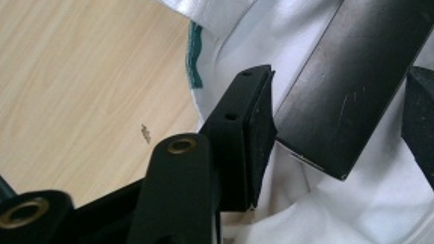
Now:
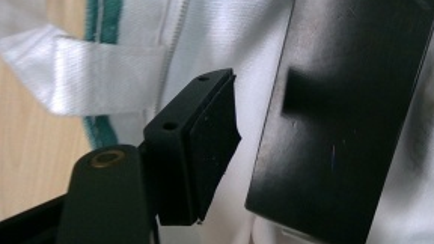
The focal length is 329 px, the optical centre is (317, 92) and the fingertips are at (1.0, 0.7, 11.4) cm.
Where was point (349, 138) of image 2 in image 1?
[350, 102]
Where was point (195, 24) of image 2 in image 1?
out of view
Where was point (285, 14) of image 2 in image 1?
[332, 8]
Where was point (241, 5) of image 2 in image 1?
out of view
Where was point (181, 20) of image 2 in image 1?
out of view
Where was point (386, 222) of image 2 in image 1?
[358, 192]
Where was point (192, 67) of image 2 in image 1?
[255, 25]
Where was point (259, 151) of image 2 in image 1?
[291, 89]
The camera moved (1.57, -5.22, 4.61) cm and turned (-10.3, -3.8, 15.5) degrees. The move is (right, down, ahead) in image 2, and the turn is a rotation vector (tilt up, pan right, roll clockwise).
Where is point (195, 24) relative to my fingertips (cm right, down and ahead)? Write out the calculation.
Match in image 1: out of view, so can't triangulate
Depth ~ 12.9 cm
Right of the camera = (x - centre x) * depth / focal length = (195 - 317) * 12.9 / 329 = -4.8 cm
Down from the camera = (y - centre y) * depth / focal length = (24 - 92) * 12.9 / 329 = -2.7 cm
Offset = (right, down, depth) - fingertips = (-4.8, -2.7, 12.9) - (1.0, 0.7, 11.4) = (-5.8, -3.4, 1.5) cm
Between the fingers? no
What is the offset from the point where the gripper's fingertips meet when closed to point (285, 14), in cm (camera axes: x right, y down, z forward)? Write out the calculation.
Match in image 1: (332, 8)
Lens distortion: small
Without the rotation = (332, 8) rotated by (10.3, 3.8, -15.5) degrees = (322, -63)
Shift in y = -63 - 14 = -77 px
Pixels from centre = -63 - 92 = -155 px
Depth = (focal length * move down - pixels from centre * move ahead) / shift = (329 * (-5.22) - (-155) * 4.61) / (-77) = (-1717.38 - (-714.55)) / (-77) = -1002.83 / (-77) = 13.0 cm
Right of the camera = (x - centre x) * depth / focal length = (285 - 317) * 13.0 / 329 = -1.3 cm
Down from the camera = (y - centre y) * depth / focal length = (14 - 92) * 13.0 / 329 = -3.1 cm
Offset = (right, down, depth) - fingertips = (-1.3, -3.1, 13.0) - (1.0, 0.7, 11.4) = (-2.3, -3.8, 1.6) cm
Between the fingers? no
